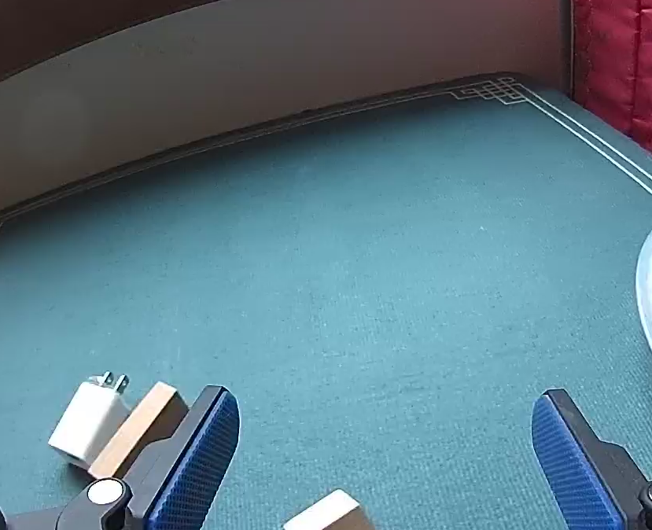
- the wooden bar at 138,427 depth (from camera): 205 mm.
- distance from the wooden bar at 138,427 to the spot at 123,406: 38 mm.
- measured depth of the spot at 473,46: 502 mm.
